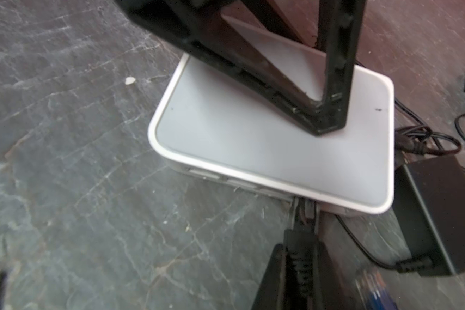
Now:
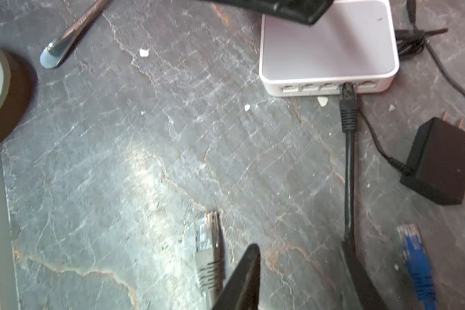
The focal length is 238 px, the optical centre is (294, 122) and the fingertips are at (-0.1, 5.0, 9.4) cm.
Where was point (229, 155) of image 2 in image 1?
[71, 151]
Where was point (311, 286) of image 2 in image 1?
out of view
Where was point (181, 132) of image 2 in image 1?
out of view
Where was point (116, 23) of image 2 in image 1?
out of view
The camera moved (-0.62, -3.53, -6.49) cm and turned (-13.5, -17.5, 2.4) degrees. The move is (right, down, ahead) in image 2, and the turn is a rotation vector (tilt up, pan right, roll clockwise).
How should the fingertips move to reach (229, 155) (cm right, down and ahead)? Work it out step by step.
In image 1: (71, 151)
Lens distortion: small
With the camera's turn undone = (71, 151) rotated by (13.5, 17.5, -2.4) degrees = (180, 100)
Shift in y = 100 - 155 = -55 px
Pixels from centre = 100 - 122 = -22 px
Depth = (focal length × move down - pixels from centre × move ahead) / shift = (238 × (-3.53) - (-22) × (-6.49)) / (-55) = (-840.14 - 142.78) / (-55) = -982.92 / (-55) = 17.9 cm
Right of the camera = (x - centre x) × depth / focal length = (229 - 294) × 17.9 / 238 = -4.9 cm
Down from the camera = (y - centre y) × depth / focal length = (155 - 122) × 17.9 / 238 = 2.5 cm
From the fingertips = (right, down, depth) - fingertips = (-4.9, 2.5, 17.9) - (-0.1, 5.0, 9.4) = (-4.8, -2.5, 8.5) cm
Between the fingers? no
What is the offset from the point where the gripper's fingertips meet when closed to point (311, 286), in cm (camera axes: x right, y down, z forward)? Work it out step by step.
In image 1: out of view, so can't triangulate
Estimated depth ≈ 15.8 cm
Right of the camera ≈ 1.1 cm
Down from the camera ≈ 10.3 cm
From the fingertips = (right, down, depth) - fingertips = (1.1, 10.3, 15.8) - (-0.1, 5.0, 9.4) = (1.2, 5.3, 6.4) cm
Between the fingers? no
